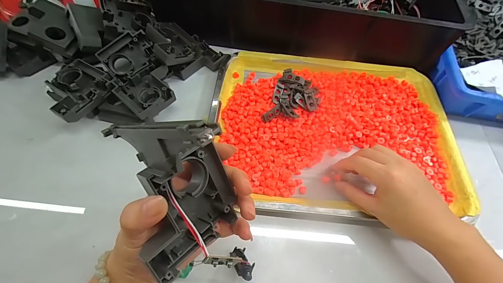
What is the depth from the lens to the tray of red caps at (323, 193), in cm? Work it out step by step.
Edges: (220, 109), (453, 133)
Physical span across the line of sight ≈ 34.2 cm
Span in pixels = sqrt((453 - 220)^2 + (133 - 109)^2) = 234 px
Focal length ≈ 240 px
Distance = focal length * physical span / span in pixels = 240 * 34.2 / 234 = 35.1 cm
